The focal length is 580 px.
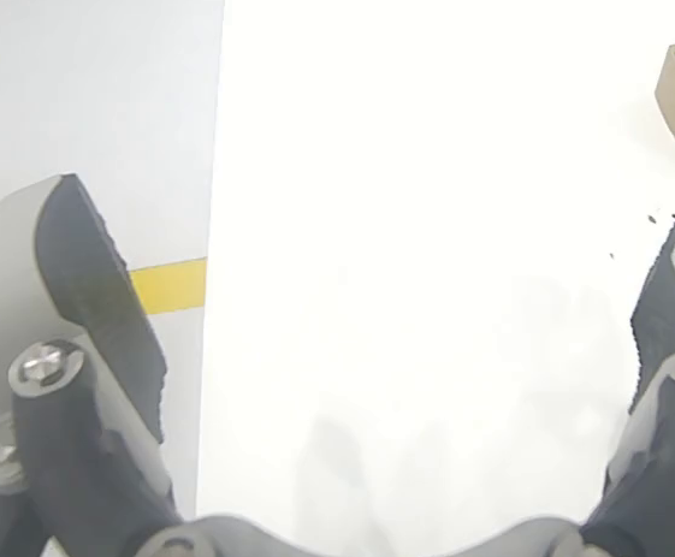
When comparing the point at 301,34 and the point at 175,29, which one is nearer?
the point at 301,34

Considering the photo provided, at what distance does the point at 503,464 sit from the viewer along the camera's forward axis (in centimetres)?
21.6

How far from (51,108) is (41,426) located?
1.668m

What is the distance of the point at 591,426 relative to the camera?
8.37 inches

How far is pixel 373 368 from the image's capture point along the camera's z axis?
24.5 cm

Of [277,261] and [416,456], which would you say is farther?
[277,261]

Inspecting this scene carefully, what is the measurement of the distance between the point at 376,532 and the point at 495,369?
74mm

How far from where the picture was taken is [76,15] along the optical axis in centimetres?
169.7

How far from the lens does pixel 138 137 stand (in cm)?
136.7

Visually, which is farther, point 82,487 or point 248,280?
point 248,280

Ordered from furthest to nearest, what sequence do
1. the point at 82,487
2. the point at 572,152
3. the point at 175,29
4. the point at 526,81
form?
the point at 175,29, the point at 526,81, the point at 572,152, the point at 82,487

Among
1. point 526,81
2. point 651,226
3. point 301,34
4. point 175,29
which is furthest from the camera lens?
point 175,29

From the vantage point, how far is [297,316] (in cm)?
26.5

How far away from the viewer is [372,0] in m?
0.339

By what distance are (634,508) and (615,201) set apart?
0.203 meters

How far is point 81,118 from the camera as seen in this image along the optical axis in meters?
1.462

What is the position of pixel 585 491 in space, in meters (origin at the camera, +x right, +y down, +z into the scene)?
(0.087, 0.075, 0.205)

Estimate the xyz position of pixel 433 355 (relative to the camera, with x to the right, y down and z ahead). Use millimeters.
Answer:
(40, 31, 240)

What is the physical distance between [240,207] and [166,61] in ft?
4.399

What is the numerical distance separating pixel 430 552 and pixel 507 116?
0.643 feet

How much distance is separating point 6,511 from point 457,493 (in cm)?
16.6

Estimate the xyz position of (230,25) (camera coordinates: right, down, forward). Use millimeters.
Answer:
(-71, -164, 364)

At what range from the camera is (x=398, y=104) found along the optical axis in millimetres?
299
